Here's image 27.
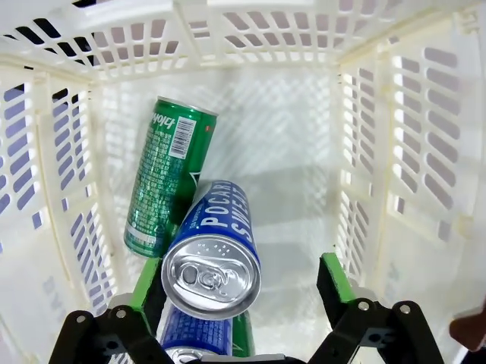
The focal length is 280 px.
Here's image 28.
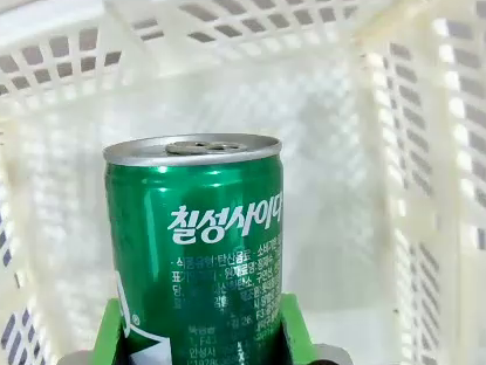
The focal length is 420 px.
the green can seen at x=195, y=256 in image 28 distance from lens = 10.3 centimeters.
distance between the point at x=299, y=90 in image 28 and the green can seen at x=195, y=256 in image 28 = 17.5 centimeters.
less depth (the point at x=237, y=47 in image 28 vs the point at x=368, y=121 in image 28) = The point at x=237, y=47 in image 28.
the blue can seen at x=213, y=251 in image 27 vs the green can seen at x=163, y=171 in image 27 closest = The blue can.
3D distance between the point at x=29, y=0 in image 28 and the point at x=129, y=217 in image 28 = 6.3 centimeters.
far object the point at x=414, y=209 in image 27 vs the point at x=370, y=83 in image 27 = The point at x=370, y=83 in image 27.
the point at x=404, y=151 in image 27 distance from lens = 14.4 centimeters.
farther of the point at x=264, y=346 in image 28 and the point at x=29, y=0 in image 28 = The point at x=264, y=346 in image 28.
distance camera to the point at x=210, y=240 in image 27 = 13.2 centimeters.
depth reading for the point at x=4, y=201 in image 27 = 11.5 centimeters.
